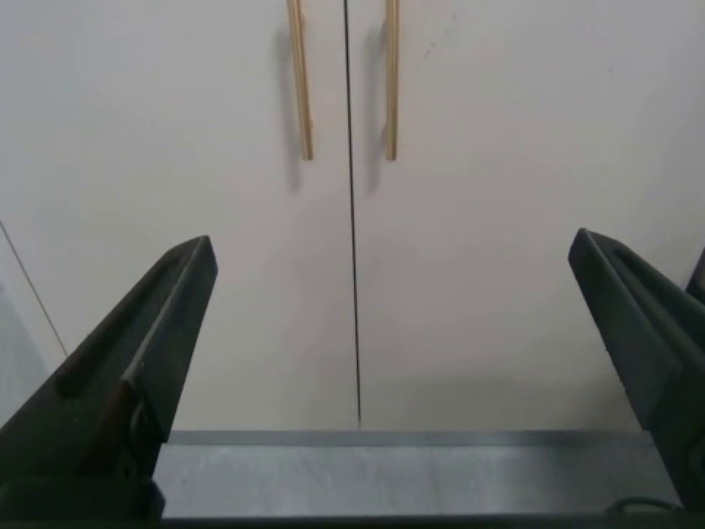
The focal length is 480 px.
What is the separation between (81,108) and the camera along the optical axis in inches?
17.46

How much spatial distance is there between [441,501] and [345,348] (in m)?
0.31

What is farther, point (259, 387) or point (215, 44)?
point (259, 387)

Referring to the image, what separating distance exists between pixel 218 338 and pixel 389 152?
329 millimetres

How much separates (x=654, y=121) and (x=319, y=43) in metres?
0.32

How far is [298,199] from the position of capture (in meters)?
0.49

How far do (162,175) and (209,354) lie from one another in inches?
9.80

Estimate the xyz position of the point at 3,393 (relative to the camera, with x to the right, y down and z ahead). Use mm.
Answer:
(-425, 157, 571)

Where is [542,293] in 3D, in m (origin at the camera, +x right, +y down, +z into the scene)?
(0.221, 0.034, 0.548)

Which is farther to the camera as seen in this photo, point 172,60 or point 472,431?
point 472,431

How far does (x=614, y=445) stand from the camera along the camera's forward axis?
75.3 cm

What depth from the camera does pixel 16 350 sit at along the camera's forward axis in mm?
590

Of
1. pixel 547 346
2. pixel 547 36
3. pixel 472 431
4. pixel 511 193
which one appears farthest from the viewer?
pixel 472 431

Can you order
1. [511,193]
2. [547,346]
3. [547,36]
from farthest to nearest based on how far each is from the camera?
[547,346], [511,193], [547,36]

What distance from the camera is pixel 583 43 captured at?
1.311 ft

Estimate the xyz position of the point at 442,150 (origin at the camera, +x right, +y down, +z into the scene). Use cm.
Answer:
(8.6, -10.9, 45.7)

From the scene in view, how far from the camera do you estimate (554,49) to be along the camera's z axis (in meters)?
0.40

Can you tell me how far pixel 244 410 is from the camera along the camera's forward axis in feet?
2.23

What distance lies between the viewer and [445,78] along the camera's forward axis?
0.42 meters

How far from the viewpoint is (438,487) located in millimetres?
727

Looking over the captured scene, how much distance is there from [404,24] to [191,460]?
70.8 cm

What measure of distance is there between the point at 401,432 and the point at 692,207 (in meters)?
0.51

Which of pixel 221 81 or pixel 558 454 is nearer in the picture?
pixel 221 81
